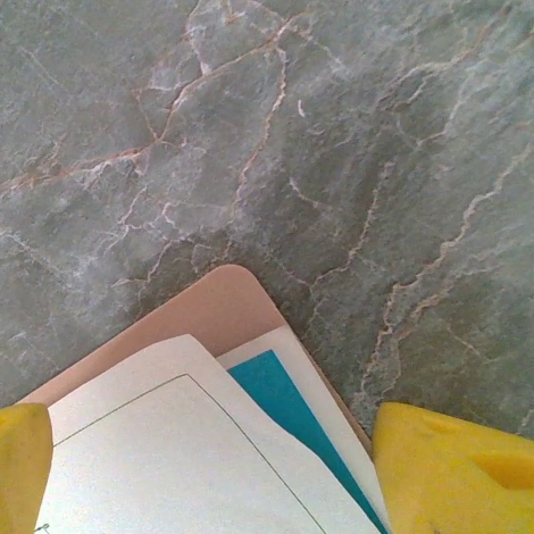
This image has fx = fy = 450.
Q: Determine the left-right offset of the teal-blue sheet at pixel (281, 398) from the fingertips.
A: That's 0.015m right.
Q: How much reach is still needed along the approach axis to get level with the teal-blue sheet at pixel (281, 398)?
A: I'd say 0.006m.
